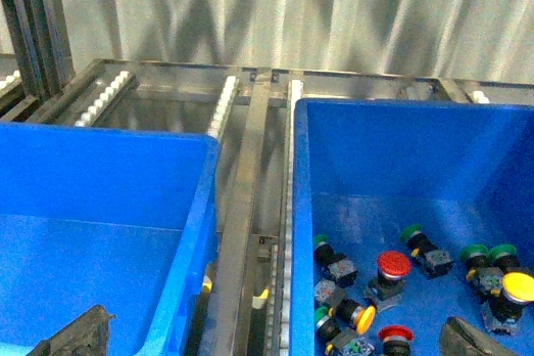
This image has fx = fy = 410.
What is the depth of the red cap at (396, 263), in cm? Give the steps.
Physical size ≈ 4.1 cm
Endpoints: (378, 263), (410, 263)
Size in pixels = 410 − 378 = 32 px
Distance from the camera = focal length × physical size ÷ size in pixels = 410 × 4.1 ÷ 32 = 52.5 cm
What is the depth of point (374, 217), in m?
0.683
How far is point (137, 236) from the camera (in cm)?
62.5
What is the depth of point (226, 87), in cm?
96.5
